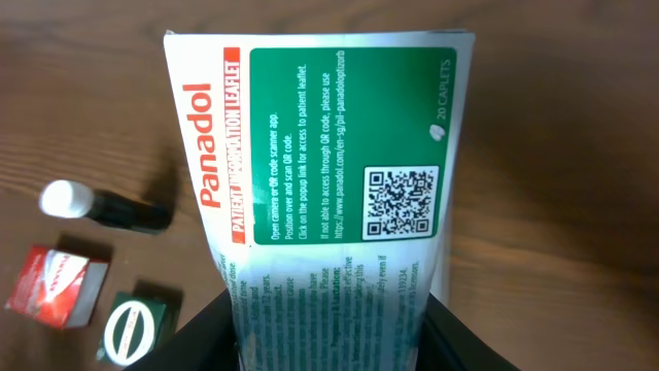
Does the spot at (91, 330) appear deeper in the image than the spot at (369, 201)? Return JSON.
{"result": true}
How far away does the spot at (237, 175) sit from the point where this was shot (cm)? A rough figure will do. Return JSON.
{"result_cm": 6}
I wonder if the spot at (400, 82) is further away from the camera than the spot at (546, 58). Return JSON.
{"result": false}
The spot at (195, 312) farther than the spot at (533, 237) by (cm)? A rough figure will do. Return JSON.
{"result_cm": 5}
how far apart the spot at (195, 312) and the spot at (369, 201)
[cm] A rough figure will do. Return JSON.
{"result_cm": 33}
